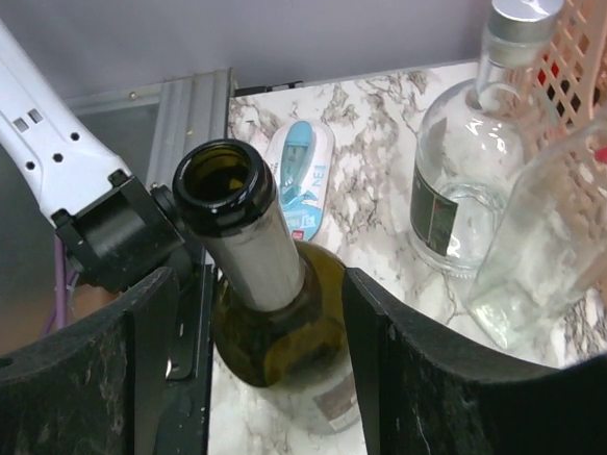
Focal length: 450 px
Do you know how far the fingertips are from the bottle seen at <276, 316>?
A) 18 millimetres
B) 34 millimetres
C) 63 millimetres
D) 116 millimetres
B
